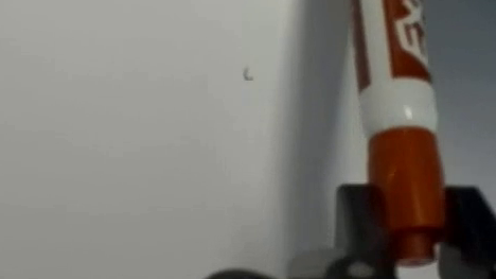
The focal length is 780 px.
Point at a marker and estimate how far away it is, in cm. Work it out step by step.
Location: (397, 104)
Edge pixels: (352, 36), (423, 28)
Size in the image = √((423 - 352)² + (36 - 28)²) = 71 px
Actual size ≈ 1.5 cm
Depth = focal length · actual size / size in the image = 780 · 1.5 / 71 = 16.5 cm
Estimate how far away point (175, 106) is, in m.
0.21
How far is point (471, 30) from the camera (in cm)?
22.3
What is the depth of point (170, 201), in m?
0.22
